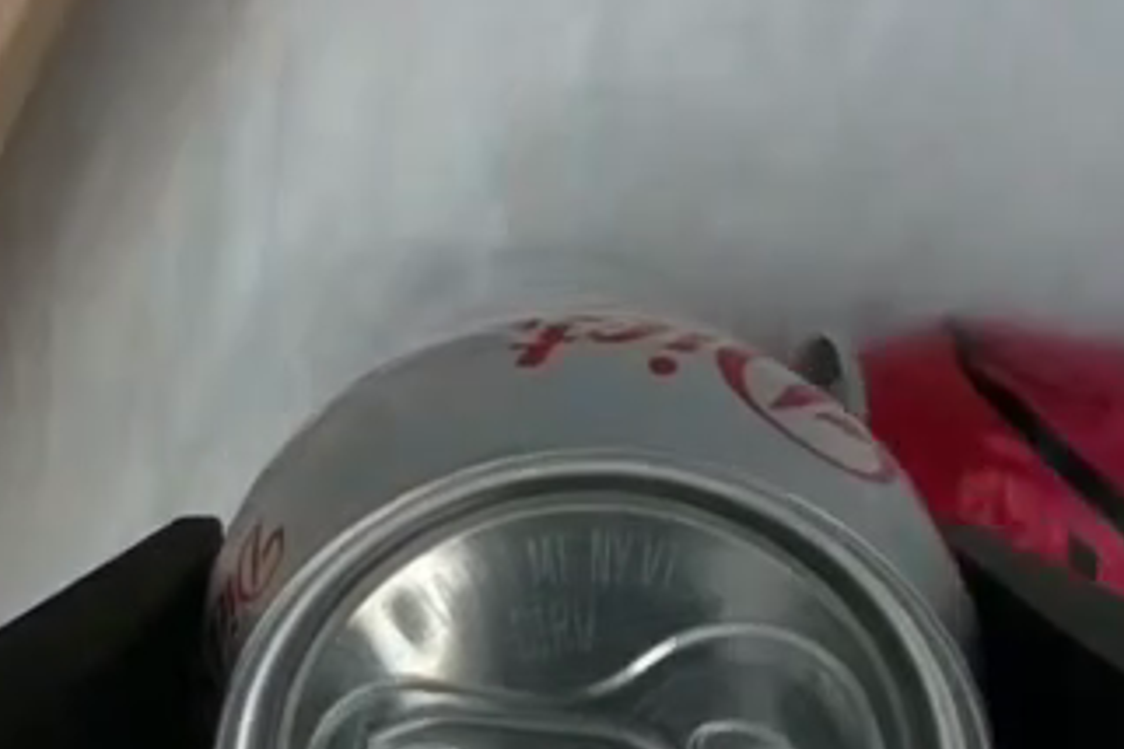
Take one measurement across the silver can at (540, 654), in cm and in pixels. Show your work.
Real size: about 5.5 cm
Opposite edges: (208, 654), (975, 654)
Apparent size = 975 - 208 = 767 px
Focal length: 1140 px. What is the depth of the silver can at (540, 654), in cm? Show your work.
Depth = focal length * real size / apparent size = 1140 * 5.5 / 767 = 8.2 cm
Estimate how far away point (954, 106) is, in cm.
17.8
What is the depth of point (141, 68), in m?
0.194
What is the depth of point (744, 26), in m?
0.180
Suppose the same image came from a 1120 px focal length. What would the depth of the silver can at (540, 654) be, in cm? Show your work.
Depth = focal length * real size / apparent size = 1120 * 5.5 / 767 = 8.0 cm
